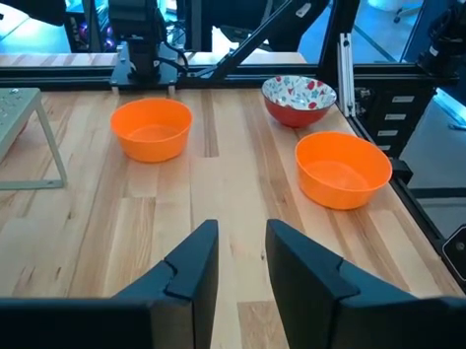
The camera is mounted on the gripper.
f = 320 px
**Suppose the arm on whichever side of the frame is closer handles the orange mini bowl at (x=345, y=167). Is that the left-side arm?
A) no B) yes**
A

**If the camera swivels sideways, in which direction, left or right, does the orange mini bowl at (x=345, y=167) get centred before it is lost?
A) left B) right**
B

